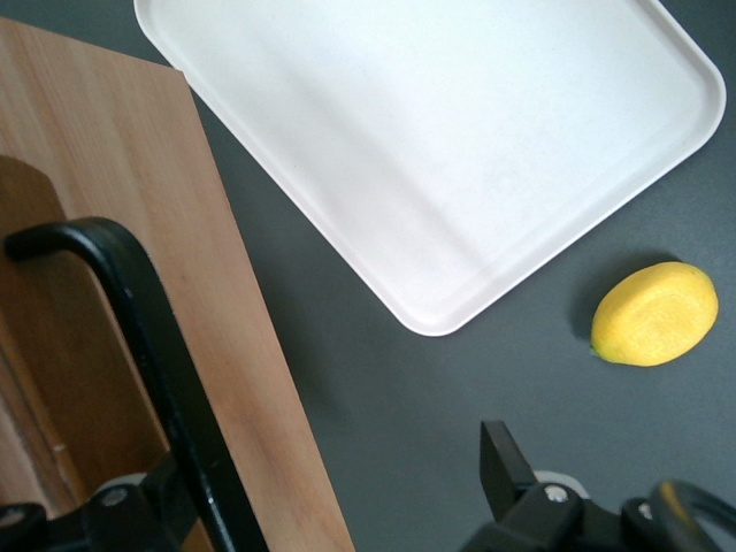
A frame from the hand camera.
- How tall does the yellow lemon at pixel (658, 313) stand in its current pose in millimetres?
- about 40 mm
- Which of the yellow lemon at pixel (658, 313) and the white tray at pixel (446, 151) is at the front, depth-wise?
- the yellow lemon
